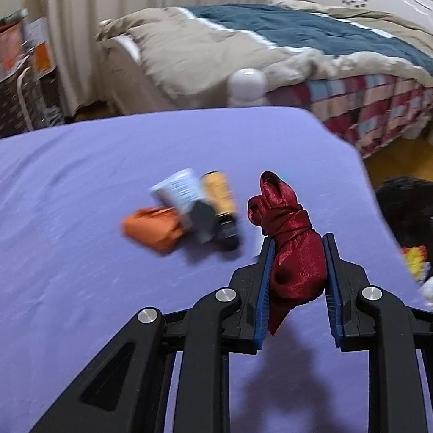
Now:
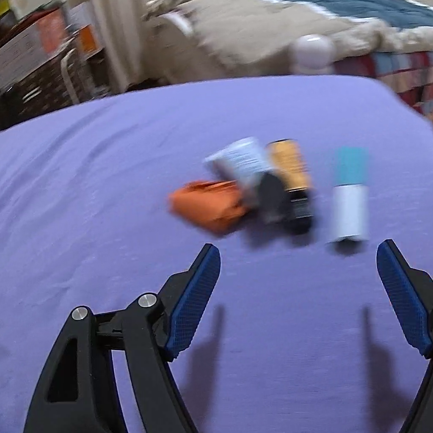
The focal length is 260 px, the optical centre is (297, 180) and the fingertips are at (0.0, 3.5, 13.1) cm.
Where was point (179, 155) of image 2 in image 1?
[128, 185]
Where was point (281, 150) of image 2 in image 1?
[212, 181]
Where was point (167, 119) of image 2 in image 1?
[117, 151]
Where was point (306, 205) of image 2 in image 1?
[233, 227]
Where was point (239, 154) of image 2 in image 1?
[178, 185]
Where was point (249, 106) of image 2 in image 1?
[188, 139]
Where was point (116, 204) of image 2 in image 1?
[76, 228]
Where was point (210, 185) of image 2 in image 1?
[154, 212]
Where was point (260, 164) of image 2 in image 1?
[195, 194]
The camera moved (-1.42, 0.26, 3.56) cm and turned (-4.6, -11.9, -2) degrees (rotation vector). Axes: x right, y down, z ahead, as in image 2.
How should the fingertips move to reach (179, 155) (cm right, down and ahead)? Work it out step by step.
In image 1: (128, 185)
Lens distortion: too large to triangulate
Depth by eye ≈ 21.4 cm
Right of the camera ≈ -10.5 cm
Down from the camera ≈ -2.2 cm
From the fingertips = (right, down, depth) - fingertips = (-10.5, -2.2, 21.4) - (0.0, 3.5, 13.1) = (-10.5, -5.7, 8.3) cm
If I closed now, would that point be between the fingertips? no
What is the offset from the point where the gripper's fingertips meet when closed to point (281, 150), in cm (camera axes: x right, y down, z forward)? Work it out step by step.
In image 1: (212, 181)
Lens distortion: too large to triangulate
Depth by eye ≈ 18.8 cm
Right of the camera = (x - centre x) · depth / focal length = (281 - 297) · 18.8 / 260 = -1.2 cm
Down from the camera = (y - centre y) · depth / focal length = (150 - 180) · 18.8 / 260 = -2.2 cm
From the fingertips = (right, down, depth) - fingertips = (-1.2, -2.2, 18.8) - (0.0, 3.5, 13.1) = (-1.2, -5.7, 5.7) cm
If I closed now, would that point be between the fingertips? no
